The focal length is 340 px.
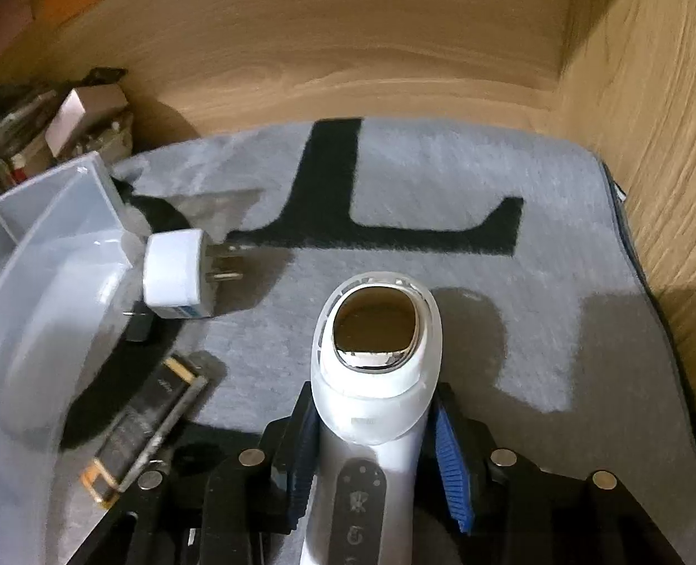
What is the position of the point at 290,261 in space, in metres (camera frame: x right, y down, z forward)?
(-0.030, -0.011, 0.177)

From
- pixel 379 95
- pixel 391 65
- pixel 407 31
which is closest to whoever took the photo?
pixel 407 31

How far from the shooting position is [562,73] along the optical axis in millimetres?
218

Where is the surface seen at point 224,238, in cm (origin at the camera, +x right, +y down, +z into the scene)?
(-7.3, -2.7, 19.4)

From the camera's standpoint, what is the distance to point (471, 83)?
0.845 ft

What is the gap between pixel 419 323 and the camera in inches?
4.03

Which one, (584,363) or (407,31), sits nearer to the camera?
(584,363)

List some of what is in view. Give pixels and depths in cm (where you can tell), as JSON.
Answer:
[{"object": "mat", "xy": [495, 304], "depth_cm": 14.8}, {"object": "white plug adapter", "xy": [177, 274], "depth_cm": 14.1}, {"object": "dark flat bar", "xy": [145, 425], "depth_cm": 11.5}, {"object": "bin", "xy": [21, 304]}]

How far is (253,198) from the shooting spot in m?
0.216

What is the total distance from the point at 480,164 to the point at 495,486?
19.8 centimetres

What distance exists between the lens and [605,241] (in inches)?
6.23

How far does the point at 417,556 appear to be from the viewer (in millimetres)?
85

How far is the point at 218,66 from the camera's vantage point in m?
0.265

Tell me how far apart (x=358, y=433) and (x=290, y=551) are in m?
0.053

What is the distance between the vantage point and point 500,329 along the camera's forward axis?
139 mm

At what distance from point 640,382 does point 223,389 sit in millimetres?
186

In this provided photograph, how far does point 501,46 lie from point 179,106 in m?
0.313

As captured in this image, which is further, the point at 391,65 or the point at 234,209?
the point at 391,65
